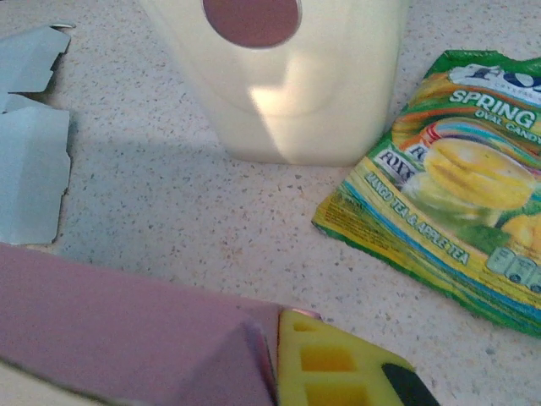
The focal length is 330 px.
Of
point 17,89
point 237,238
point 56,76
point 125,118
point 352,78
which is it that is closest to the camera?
point 352,78

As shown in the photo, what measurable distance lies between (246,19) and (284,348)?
12.8cm

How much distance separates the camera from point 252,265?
0.206 meters

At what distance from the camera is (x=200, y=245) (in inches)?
8.64

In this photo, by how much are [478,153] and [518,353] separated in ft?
0.325

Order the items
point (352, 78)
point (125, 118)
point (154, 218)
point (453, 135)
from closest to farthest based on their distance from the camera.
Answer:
point (352, 78)
point (453, 135)
point (154, 218)
point (125, 118)

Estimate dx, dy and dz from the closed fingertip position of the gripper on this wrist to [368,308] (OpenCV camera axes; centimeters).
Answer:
(5.1, 2.1, 8.7)

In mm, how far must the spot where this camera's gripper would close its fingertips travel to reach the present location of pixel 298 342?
22

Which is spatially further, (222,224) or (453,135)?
(222,224)

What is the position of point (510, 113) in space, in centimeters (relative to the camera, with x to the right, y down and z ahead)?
(13.1, -5.1, 17.9)

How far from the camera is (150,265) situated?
0.724 ft

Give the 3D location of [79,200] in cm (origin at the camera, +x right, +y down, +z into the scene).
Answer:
(-15.3, -0.4, 26.0)

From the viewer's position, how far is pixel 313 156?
0.717 feet

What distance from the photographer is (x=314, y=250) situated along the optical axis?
202 mm

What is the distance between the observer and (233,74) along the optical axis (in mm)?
166

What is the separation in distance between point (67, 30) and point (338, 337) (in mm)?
474

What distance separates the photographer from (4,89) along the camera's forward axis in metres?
0.317

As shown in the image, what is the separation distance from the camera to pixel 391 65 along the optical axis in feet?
0.525

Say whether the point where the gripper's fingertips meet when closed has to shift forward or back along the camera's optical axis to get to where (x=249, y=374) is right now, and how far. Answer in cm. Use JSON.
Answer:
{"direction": "back", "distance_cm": 3.2}

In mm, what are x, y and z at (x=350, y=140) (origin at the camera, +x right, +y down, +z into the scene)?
(48, -40, 200)

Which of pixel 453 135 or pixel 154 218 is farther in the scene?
pixel 154 218

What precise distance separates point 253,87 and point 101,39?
0.959 ft

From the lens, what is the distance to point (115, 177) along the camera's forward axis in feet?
0.865

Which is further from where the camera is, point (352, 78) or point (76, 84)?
point (76, 84)

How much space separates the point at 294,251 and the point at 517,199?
11.8cm

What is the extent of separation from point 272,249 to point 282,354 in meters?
0.141

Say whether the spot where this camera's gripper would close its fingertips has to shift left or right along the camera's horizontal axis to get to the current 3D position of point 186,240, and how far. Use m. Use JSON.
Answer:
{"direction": "left", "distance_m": 0.059}
